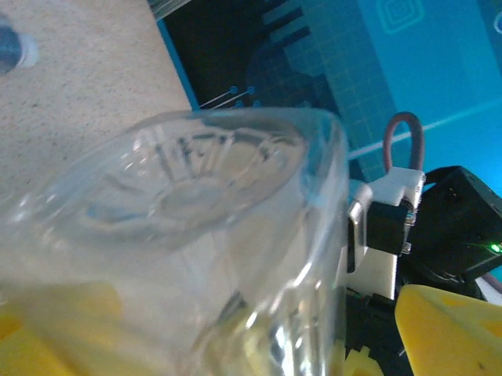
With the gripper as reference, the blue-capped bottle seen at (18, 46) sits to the left.
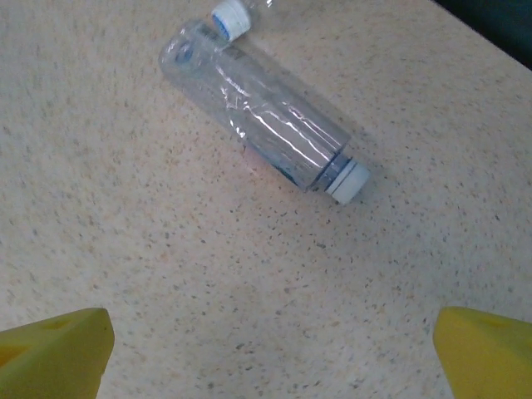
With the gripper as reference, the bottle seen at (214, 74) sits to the left.
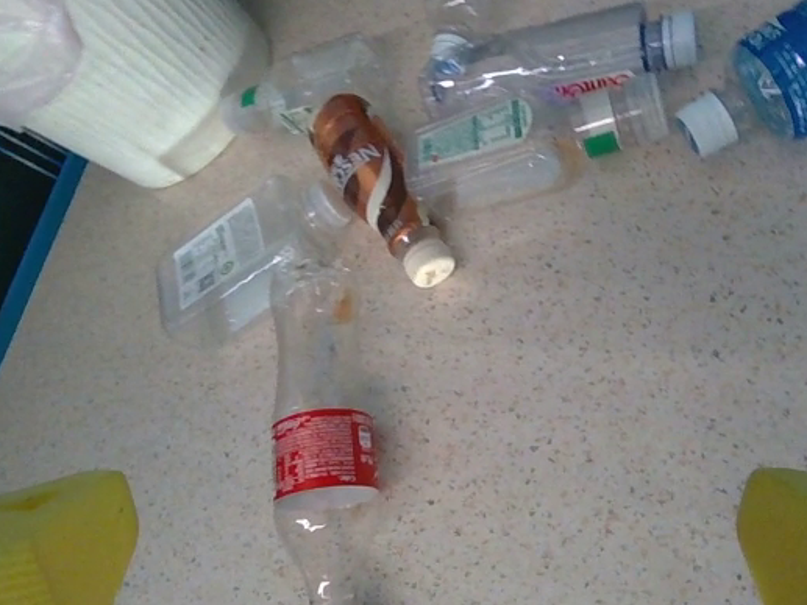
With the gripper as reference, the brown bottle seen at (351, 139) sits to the left.
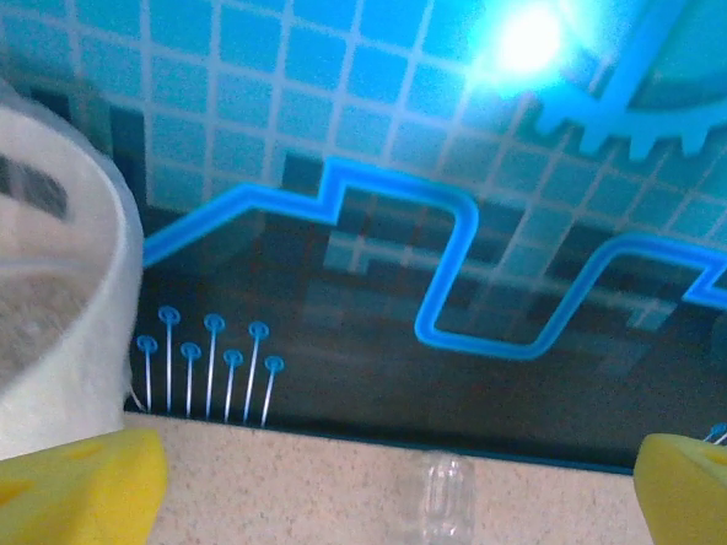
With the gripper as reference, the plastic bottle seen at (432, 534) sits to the right.
